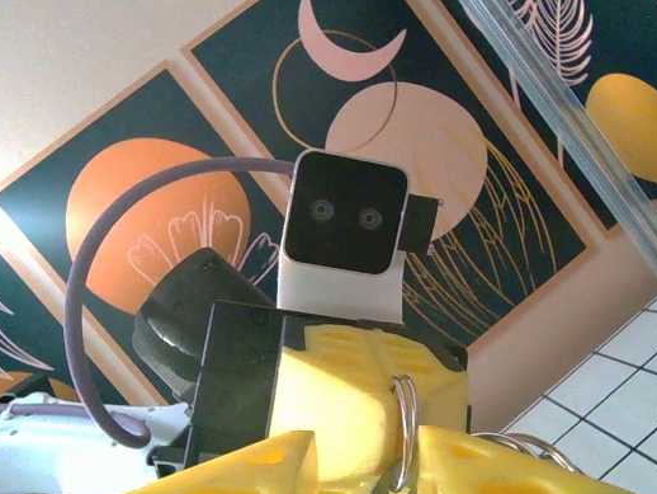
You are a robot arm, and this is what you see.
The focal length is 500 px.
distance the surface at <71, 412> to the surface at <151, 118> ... 49.8 centimeters
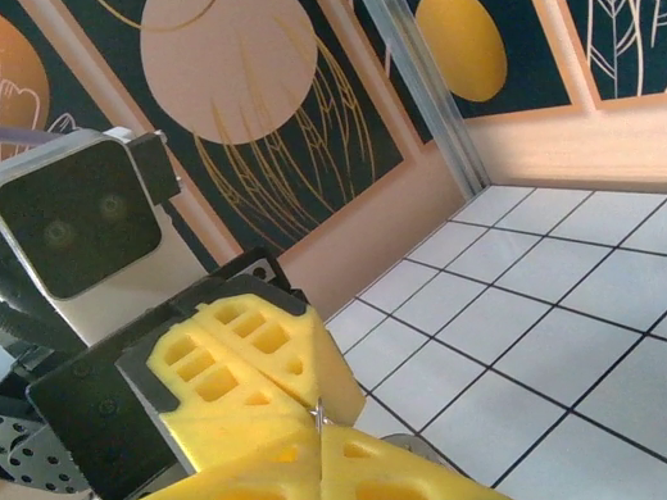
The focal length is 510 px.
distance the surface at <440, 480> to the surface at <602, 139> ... 68.8 centimeters
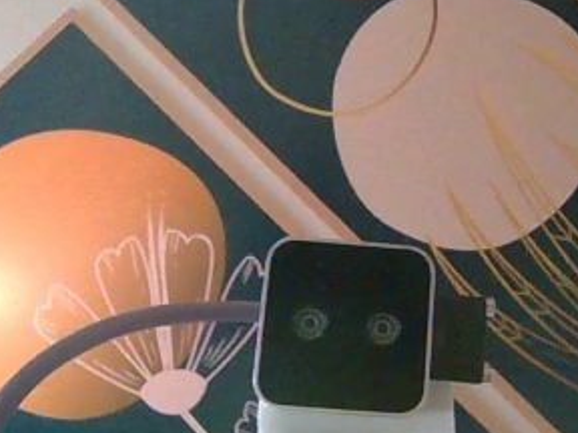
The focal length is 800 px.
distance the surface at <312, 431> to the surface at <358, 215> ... 53.9 centimeters
